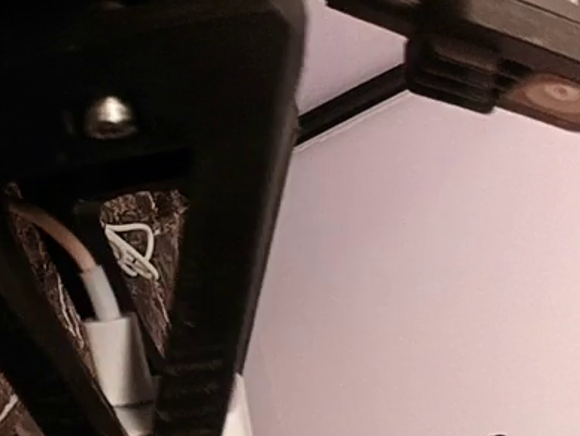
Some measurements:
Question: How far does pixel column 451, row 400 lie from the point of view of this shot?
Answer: 588 mm

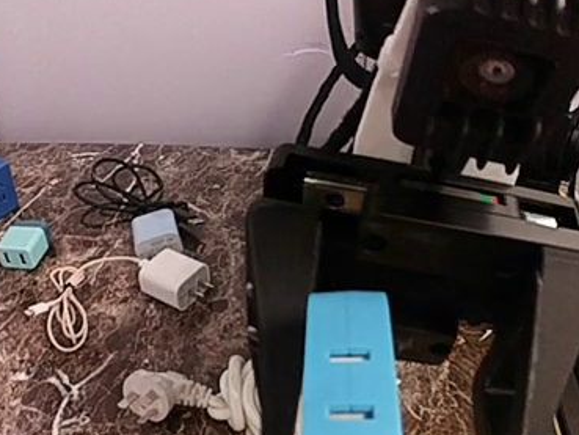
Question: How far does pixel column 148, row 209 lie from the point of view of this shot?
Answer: 547 mm

